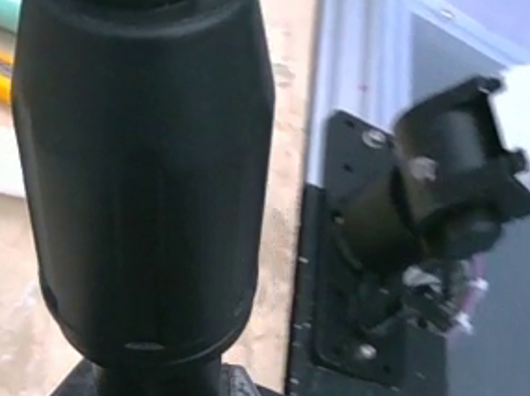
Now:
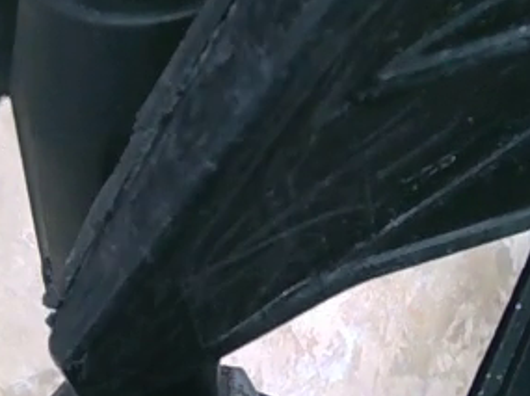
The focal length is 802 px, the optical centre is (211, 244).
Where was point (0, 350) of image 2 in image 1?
out of view
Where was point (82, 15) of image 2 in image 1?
moved
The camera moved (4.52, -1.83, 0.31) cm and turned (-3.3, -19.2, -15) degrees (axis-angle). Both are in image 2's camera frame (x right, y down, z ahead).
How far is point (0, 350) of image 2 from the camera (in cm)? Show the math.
Match in image 1: out of view, so can't triangulate
Depth ≈ 38.8 cm
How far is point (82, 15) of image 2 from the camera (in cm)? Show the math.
Match in image 1: it moved, so can't triangulate
Depth ≈ 7.1 cm
